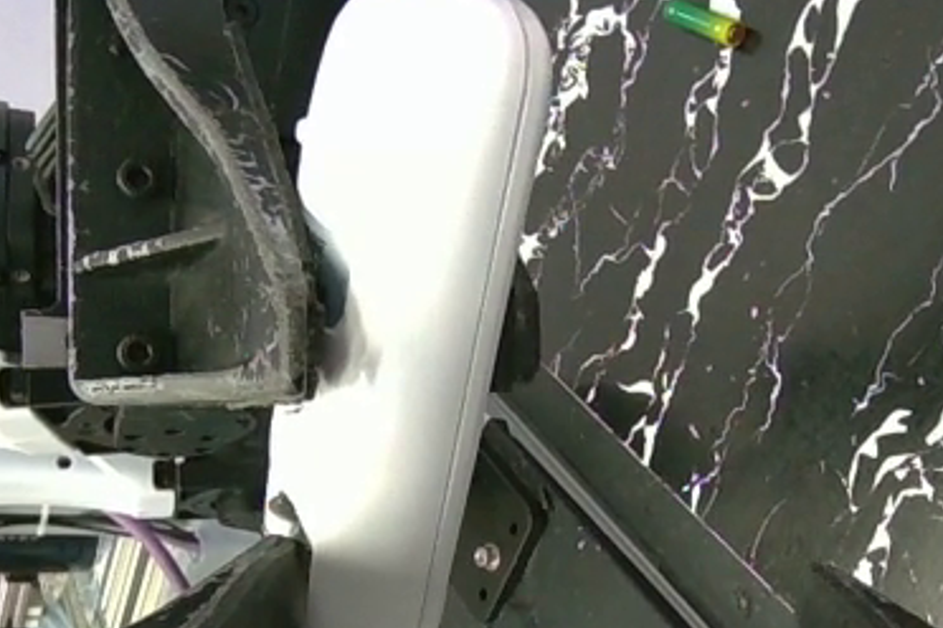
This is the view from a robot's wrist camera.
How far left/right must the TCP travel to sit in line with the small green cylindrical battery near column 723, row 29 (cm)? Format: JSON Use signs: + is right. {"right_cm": 6.2}
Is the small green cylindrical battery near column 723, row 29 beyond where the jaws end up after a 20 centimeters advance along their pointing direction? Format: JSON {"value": true}
